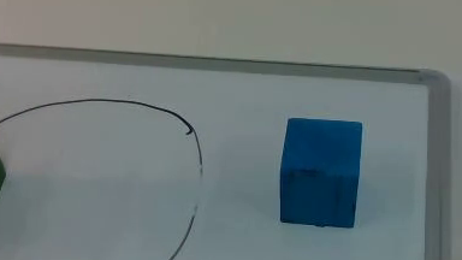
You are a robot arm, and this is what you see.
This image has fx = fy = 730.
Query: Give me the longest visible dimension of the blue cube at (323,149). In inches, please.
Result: It measures roughly 2.6 inches.
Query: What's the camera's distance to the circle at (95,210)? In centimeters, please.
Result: Roughly 49.6 centimeters.
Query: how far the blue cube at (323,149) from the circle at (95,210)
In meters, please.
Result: Just about 0.161 meters.
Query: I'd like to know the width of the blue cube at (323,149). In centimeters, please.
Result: About 4.8 centimeters.
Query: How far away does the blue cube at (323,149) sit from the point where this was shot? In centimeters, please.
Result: Roughly 45.6 centimeters from the viewpoint.
